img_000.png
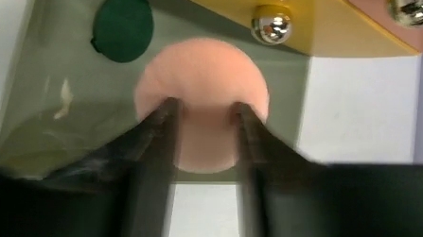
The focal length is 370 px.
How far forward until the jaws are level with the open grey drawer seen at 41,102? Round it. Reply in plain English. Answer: About 4 cm.
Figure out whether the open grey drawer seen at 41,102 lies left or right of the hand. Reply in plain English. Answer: Left, no doubt.
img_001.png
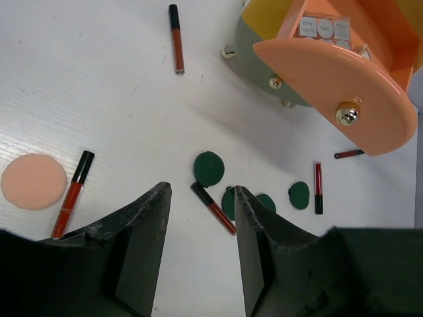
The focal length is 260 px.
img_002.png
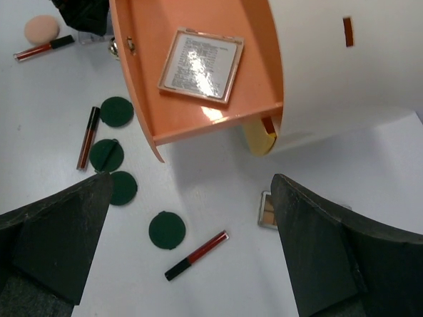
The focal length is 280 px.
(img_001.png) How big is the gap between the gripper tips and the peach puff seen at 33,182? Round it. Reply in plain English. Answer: 22 cm from the fingertips.
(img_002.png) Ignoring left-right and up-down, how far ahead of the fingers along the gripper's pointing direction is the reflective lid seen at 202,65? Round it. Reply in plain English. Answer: About 15 cm.
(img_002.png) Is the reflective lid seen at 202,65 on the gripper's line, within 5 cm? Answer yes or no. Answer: yes
